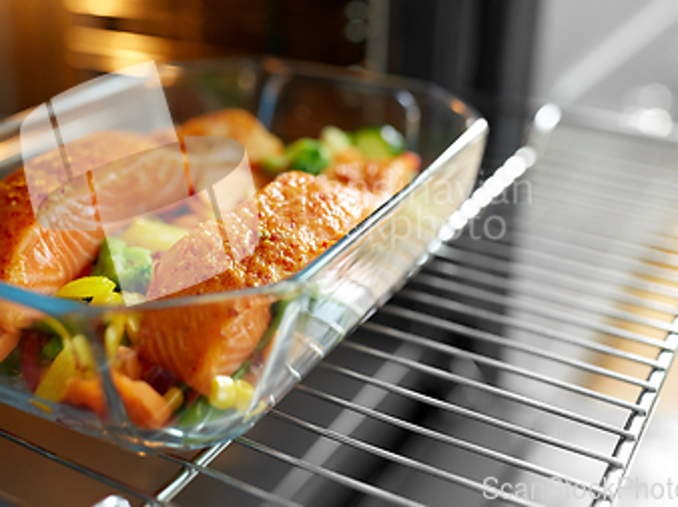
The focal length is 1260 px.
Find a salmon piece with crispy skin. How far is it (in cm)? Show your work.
Pixel: (235, 267)
Edges: (153, 363), (331, 181)
Apparent size = sqrt((331 - 153)**2 + (363 - 181)**2) = 255 px
Real size ~ 10.0 cm
Distance from the camera = focal length * real size / apparent size = 1260 * 10.0 / 255 = 49.4 cm
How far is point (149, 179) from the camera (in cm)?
55.3
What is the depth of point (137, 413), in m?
0.449
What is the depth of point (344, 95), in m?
0.732
